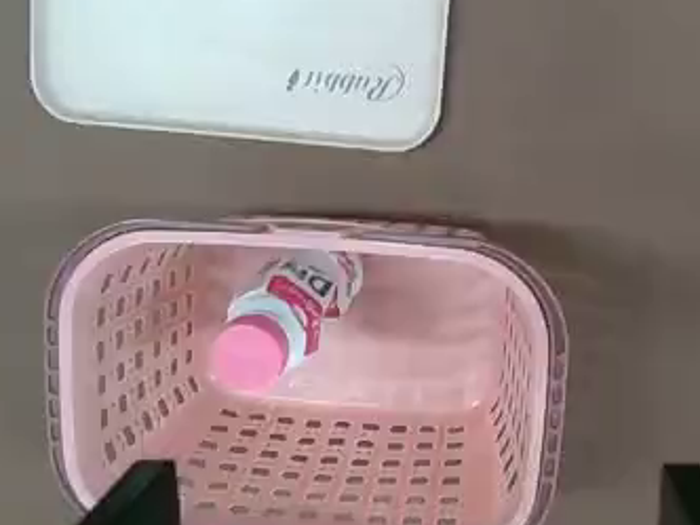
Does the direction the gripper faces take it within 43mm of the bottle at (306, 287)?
No

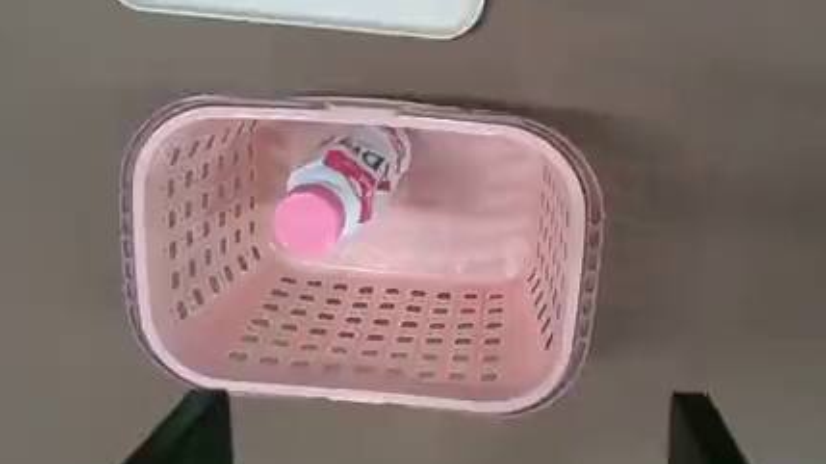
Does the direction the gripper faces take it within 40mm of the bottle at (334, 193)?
No

